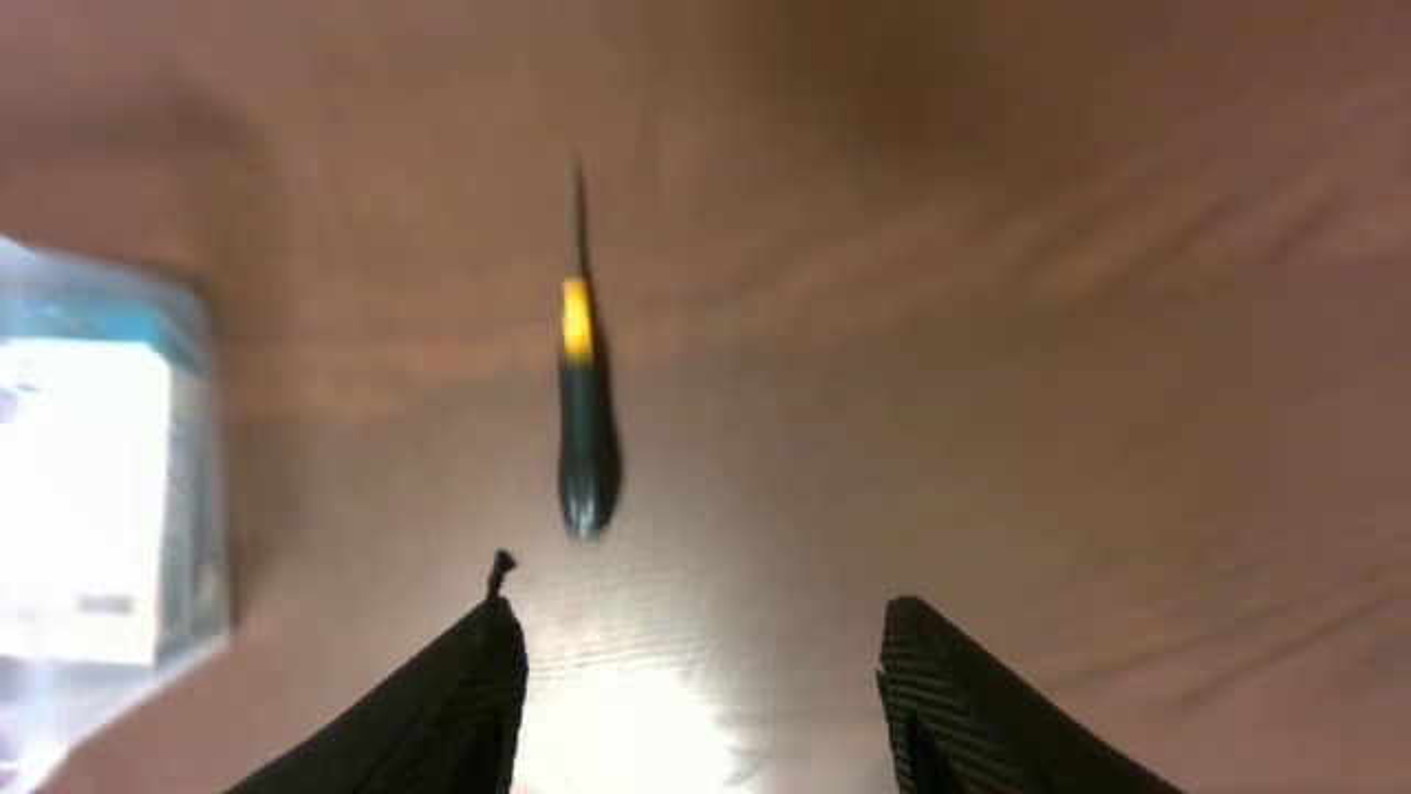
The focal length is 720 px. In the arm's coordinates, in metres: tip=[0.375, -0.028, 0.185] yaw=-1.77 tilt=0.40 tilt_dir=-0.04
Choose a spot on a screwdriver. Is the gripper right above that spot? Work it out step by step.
Screwdriver: at (589, 466)
Spot straight below the gripper: (734, 462)
Gap right in the image ≈ -0.056 m
Gap up in the image ≈ -0.001 m
Image right, in the arm's axes = (cos(yaw), sin(yaw)) = (cos(-1.77), sin(-1.77)) = (-0.198, -0.980)
Image up, in the arm's axes = (-sin(yaw), cos(yaw)) = (0.980, -0.198)
Move = gap right · image right + gap up · image up = -0.056 · (-0.198, -0.980) + (-0.001) · (0.980, -0.198) = (0.010, 0.055) m
New position = tip + move = (0.375, -0.028) + (0.010, 0.055) = (0.385, 0.027) m
Distance to move = √(0.010² + 0.055²) = 0.056 m
Lined up (within 0.02 m)? 0.056 ≥ 0.02, so no
